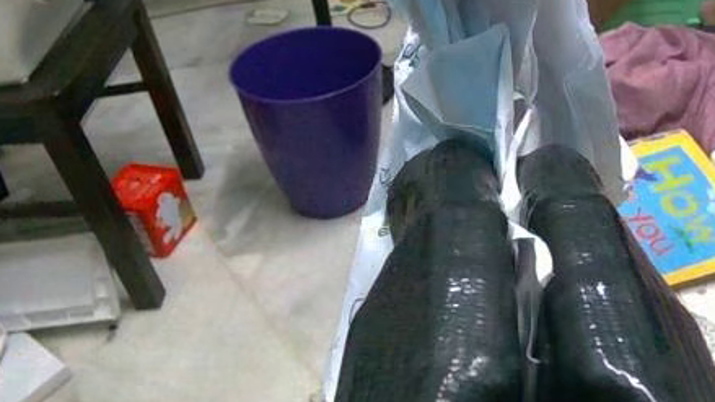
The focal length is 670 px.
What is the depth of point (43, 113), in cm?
85.1
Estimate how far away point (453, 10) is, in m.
0.10
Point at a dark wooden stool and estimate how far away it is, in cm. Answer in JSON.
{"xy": [62, 91], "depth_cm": 86.2}
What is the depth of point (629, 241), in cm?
7.2
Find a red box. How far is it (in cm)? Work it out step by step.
Pixel: (153, 207)
Edge pixels: (134, 163), (181, 241)
Span in pixels = sqrt((181 - 134)**2 + (241 - 163)**2) = 91 px
Actual span ~ 15.9 cm
Distance = focal length * actual span / span in pixels = 670 * 15.9 / 91 = 117.1 cm
